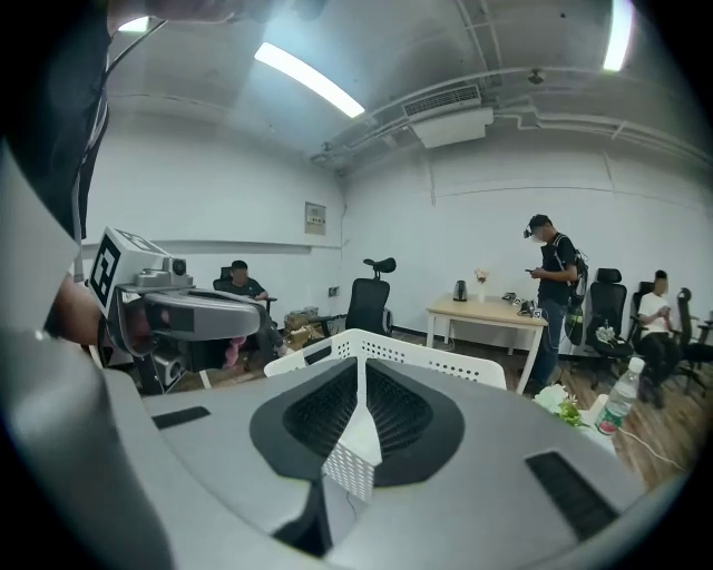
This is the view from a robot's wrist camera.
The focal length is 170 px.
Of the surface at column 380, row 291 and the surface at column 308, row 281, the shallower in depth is the surface at column 380, row 291.
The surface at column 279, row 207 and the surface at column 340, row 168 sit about 1.66 m from each other.
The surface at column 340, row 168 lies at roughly 3.12 m from the camera.
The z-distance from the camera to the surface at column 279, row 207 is 2.35 m.
